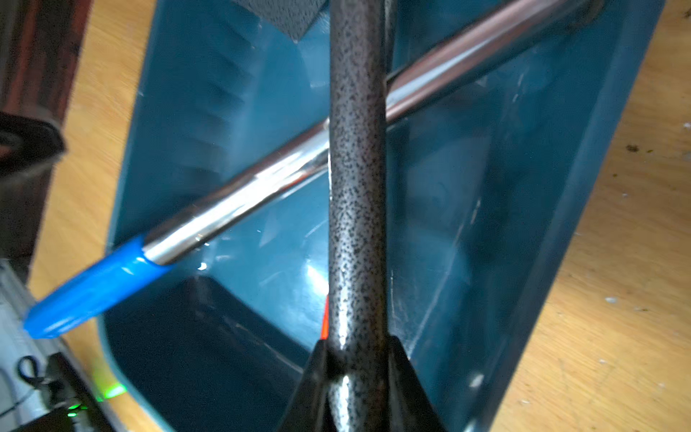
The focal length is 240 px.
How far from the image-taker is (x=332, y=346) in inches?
3.08

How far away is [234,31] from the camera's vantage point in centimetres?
18.8

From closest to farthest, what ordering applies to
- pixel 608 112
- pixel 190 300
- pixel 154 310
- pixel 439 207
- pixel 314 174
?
pixel 608 112
pixel 314 174
pixel 439 207
pixel 154 310
pixel 190 300

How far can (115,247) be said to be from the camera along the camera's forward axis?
0.563ft

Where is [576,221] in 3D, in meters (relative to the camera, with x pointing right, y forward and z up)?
(0.075, 0.080, -0.002)

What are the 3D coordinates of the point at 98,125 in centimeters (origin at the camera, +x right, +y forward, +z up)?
(-33.1, 31.8, 10.9)

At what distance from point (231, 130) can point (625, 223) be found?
27.6cm

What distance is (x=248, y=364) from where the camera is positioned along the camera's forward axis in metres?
0.204

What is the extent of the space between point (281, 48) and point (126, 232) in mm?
179

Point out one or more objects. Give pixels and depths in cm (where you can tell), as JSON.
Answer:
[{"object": "small hoe", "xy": [357, 168], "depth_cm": 8.3}, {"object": "blue-handled chrome rod", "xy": [231, 209], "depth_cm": 12.8}, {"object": "storage box", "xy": [505, 194]}]

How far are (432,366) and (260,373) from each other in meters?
0.138

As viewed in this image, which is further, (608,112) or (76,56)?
(76,56)

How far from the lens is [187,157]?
192mm

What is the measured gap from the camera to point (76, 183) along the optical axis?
1.108 ft

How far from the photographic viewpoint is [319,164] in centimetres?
11.7

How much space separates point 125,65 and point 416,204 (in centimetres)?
38.5

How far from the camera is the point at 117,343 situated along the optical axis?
0.177 meters

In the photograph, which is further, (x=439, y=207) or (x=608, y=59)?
(x=439, y=207)
